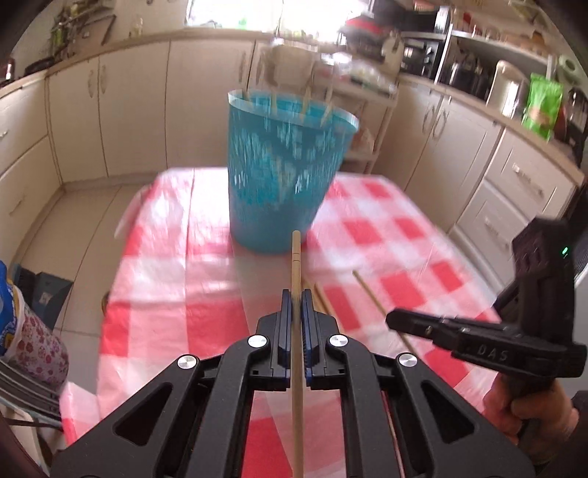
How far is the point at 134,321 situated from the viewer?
156 millimetres

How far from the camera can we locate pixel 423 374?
5.4 centimetres

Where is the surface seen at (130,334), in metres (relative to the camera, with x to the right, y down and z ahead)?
(-0.141, 0.083, 0.146)

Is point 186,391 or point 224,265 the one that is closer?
point 186,391

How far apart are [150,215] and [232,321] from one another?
186 mm

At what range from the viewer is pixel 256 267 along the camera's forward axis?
9.58 inches

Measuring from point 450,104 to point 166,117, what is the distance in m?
1.244

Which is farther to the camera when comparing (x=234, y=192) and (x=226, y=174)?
(x=226, y=174)

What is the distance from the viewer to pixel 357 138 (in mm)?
968

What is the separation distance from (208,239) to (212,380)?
0.696 ft

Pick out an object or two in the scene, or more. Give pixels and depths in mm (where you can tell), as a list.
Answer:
- single wooden chopstick (296, 264)
- blue cut-out basket (283, 176): 186 mm

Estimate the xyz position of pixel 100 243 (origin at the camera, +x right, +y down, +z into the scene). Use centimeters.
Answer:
(-78.4, 1.7, 68.0)

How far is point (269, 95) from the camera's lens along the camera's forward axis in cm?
23.3

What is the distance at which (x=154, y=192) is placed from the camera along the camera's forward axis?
0.296 meters

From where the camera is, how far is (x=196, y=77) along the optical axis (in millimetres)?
727

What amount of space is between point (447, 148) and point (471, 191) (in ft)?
0.684

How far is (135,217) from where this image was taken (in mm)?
370

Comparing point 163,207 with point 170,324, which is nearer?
point 170,324
